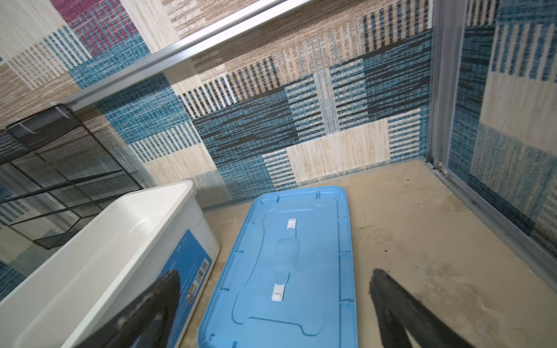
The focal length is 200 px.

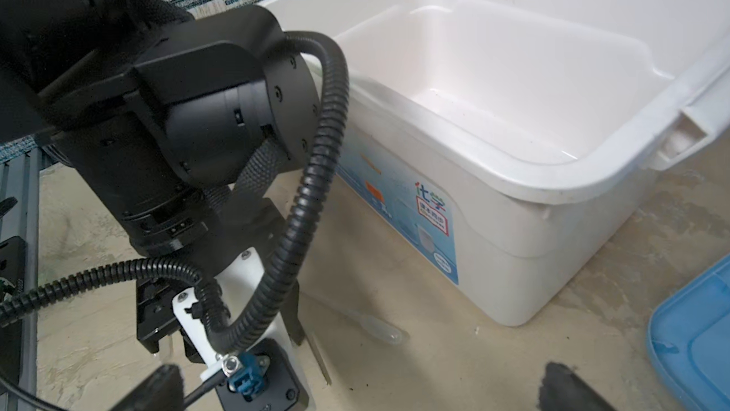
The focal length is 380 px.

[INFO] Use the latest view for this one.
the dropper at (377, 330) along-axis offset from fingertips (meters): 0.152
